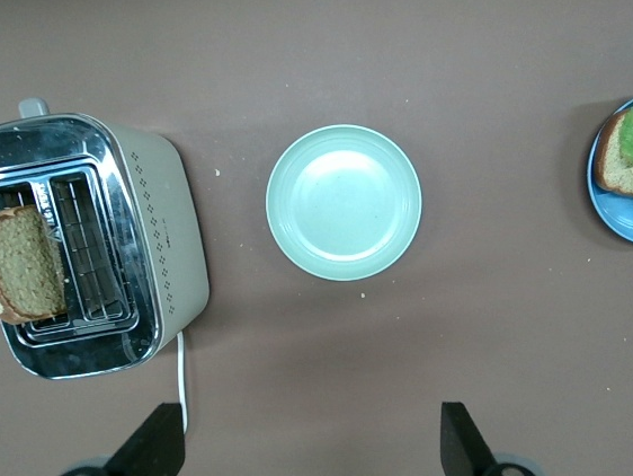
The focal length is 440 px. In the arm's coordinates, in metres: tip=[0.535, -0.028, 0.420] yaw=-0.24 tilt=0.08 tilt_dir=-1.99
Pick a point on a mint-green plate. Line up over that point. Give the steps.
Mint-green plate: at (344, 202)
Spot straight below the gripper: (338, 240)
Offset right in the picture ≈ 0.008 m
Offset up in the picture ≈ 0.050 m
Picture right, in the arm's axes = (cos(yaw), sin(yaw)) = (cos(-0.24), sin(-0.24)) = (0.971, -0.238)
Picture up, in the arm's axes = (-sin(yaw), cos(yaw)) = (0.238, 0.971)
Move = offset right * picture right + offset up * picture up = 0.008 * (0.971, -0.238) + 0.050 * (0.238, 0.971) = (0.020, 0.047) m
Target = tip + move = (0.535, -0.028) + (0.020, 0.047) = (0.555, 0.019) m
Distance to move = sqrt(0.020^2 + 0.047^2) = 0.051 m
Lined up before moving (within 0.02 m)? 0.051 >= 0.02, so no
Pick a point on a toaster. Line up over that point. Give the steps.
Toaster: at (159, 241)
Spot straight below the gripper: (338, 240)
Offset right in the picture ≈ -0.179 m
Offset up in the picture ≈ 0.023 m
Picture right, in the arm's axes = (cos(yaw), sin(yaw)) = (cos(-0.24), sin(-0.24)) = (0.971, -0.238)
Picture up, in the arm's axes = (-sin(yaw), cos(yaw)) = (0.238, 0.971)
Move = offset right * picture right + offset up * picture up = -0.179 * (0.971, -0.238) + 0.023 * (0.238, 0.971) = (-0.168, 0.065) m
Target = tip + move = (0.535, -0.028) + (-0.168, 0.065) = (0.367, 0.037) m
Distance to move = sqrt((-0.168)^2 + 0.065^2) = 0.180 m
Lined up before moving (within 0.02 m)? 0.180 >= 0.02, so no
